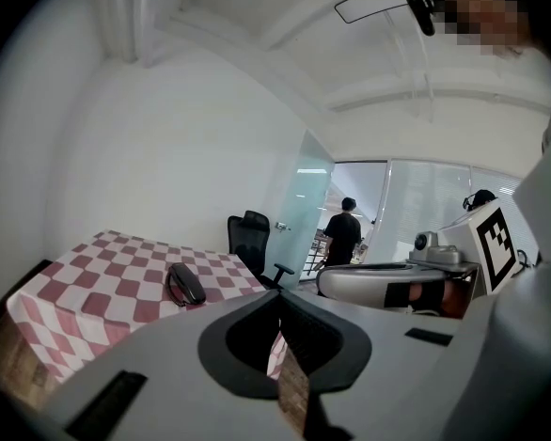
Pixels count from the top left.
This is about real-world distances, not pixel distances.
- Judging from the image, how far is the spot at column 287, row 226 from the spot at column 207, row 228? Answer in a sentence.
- The Euclidean distance from the spot at column 287, row 226 to the spot at column 207, row 228 measures 0.99 m.
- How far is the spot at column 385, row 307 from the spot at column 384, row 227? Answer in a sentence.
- The 3D distance between the spot at column 385, row 307 and the spot at column 384, row 227 comes to 1.97 m.
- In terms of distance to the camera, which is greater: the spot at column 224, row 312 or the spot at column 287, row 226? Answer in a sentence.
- Between the spot at column 224, row 312 and the spot at column 287, row 226, the one lying at greater depth is the spot at column 287, row 226.
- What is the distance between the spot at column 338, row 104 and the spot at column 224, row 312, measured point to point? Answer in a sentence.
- distance from the spot at column 338, row 104 to the spot at column 224, row 312 is roughly 3.24 m
